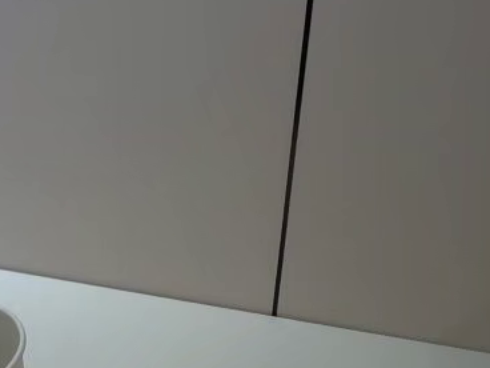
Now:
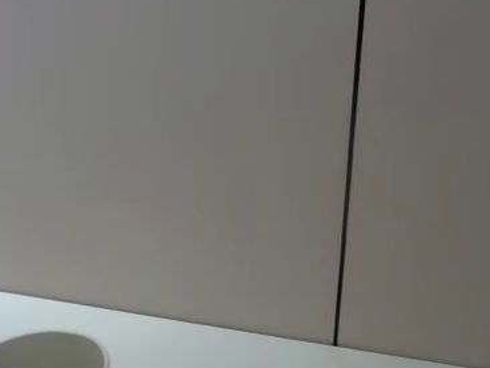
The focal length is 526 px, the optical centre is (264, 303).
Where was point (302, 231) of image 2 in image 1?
[243, 192]
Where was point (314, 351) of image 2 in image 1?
[256, 322]
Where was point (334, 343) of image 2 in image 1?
[274, 313]
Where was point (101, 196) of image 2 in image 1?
[13, 145]
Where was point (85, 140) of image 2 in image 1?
out of view
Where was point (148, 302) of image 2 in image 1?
[69, 266]
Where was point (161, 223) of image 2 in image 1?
[84, 178]
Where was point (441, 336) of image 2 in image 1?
[382, 306]
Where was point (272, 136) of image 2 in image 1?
[212, 85]
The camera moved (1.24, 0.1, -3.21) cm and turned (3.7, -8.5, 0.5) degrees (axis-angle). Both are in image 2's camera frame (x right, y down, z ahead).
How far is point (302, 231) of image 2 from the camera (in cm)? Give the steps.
Match in image 1: (243, 192)
Lens distortion: small
Corrected for the turn = (243, 192) rotated by (-3.7, 8.5, -0.5) degrees = (320, 226)
Shift in x = 320 − 302 = 18 px
Pixels from centre = 320 − 264 = 56 px
Depth = (focal length × move right − pixels from centre × move ahead) / shift = (526 × 1.24 − 56 × (-3.21)) / 18 = (652.24 − (-179.76)) / 18 = 832 / 18 = 46.2 cm
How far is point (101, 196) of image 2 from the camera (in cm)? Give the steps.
Match in image 1: (13, 145)
Lens distortion: small
Corrected for the turn = (13, 145) rotated by (-3.7, 8.5, -0.5) degrees = (105, 191)
Shift in y = 191 − 196 = -5 px, too small to triangulate
Depth ≈ 50.9 cm
